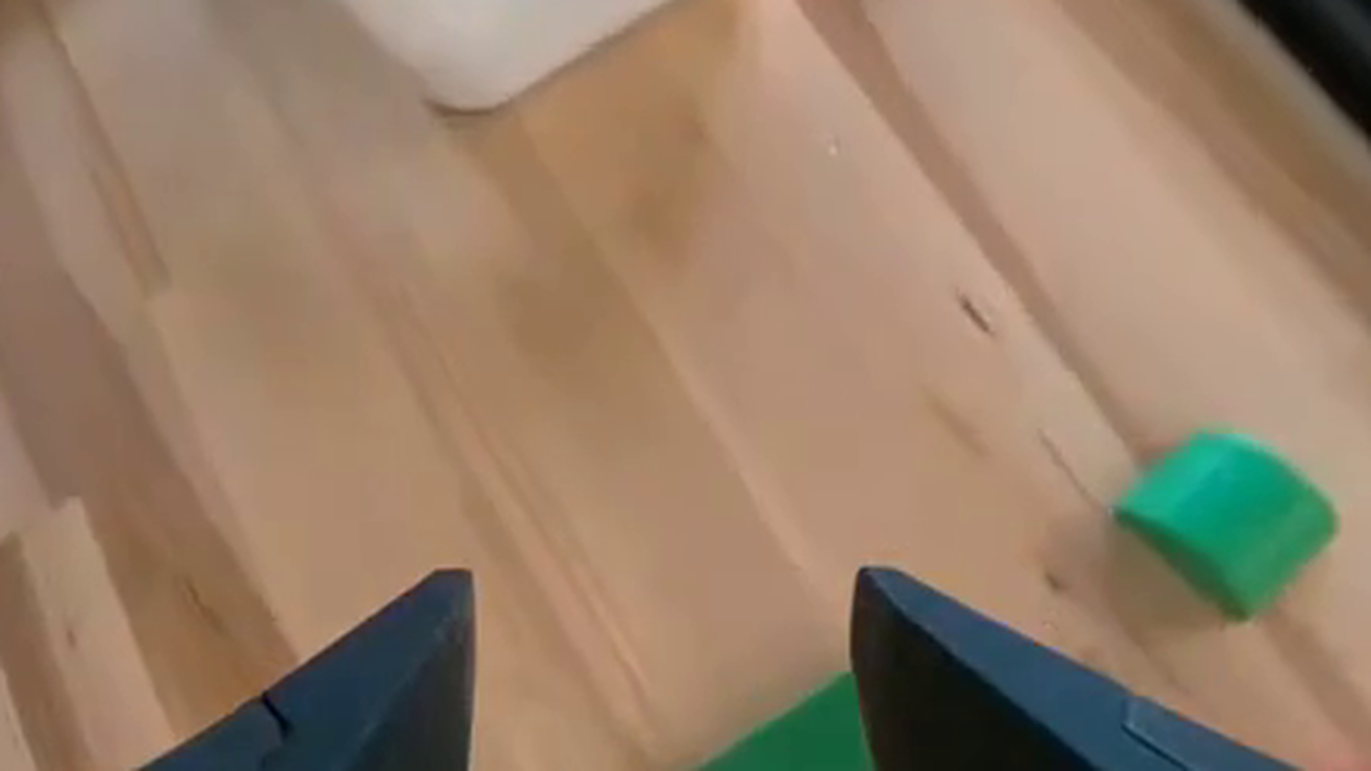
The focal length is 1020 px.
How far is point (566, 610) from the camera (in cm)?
27.9
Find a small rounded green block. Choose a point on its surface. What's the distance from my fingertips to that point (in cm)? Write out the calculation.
Where the fingertips would meet: pixel (679, 606), depth ≈ 10.9 cm
Small rounded green block: pixel (1225, 522), depth ≈ 23.4 cm
Forward = object depth − fingertip depth = 23.4 − 10.9 = 12.5 cm
Right of the fingertips ≈ 13.9 cm
Down from the fingertips ≈ 0.2 cm
Total distance = √(forward² + right² + down²) = √(12.5² + 13.9² + 0.2²) = 18.7 cm
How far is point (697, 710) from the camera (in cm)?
26.7
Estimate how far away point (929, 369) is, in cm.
27.4
